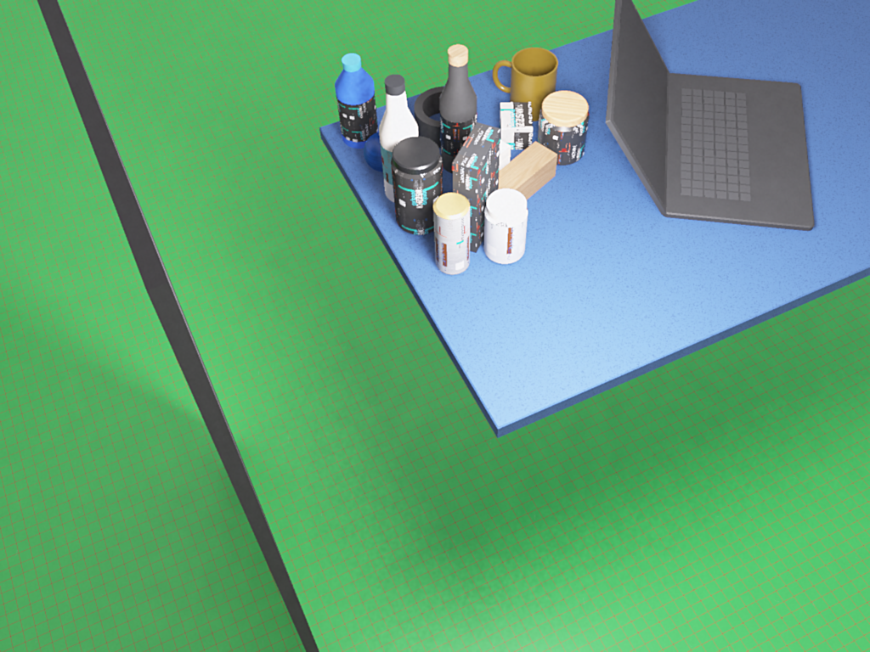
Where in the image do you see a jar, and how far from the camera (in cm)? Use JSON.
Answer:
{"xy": [505, 226], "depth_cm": 141.6}

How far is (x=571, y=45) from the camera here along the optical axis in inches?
70.89

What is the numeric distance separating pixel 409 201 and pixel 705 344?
495mm

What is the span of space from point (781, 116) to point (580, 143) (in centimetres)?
37.1

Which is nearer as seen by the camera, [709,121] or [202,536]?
[709,121]

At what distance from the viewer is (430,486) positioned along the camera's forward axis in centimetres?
224.2

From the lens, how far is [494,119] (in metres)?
1.687

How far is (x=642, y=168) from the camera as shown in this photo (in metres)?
1.473

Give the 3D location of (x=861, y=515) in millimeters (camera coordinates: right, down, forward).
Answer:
(972, 432, 2170)

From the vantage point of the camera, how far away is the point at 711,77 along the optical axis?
1.718 m

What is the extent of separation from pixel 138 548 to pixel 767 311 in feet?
4.874

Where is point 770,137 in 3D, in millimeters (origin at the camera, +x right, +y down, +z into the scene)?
(571, -320, 1623)

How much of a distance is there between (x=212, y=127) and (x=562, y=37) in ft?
3.922

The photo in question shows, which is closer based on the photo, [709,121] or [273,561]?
[273,561]

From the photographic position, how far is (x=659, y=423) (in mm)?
2325

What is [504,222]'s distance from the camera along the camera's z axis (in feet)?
4.629

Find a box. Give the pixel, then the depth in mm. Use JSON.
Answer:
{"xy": [516, 125], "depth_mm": 1606}

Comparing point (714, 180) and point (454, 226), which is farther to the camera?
point (714, 180)

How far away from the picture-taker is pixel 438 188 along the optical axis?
146.5cm
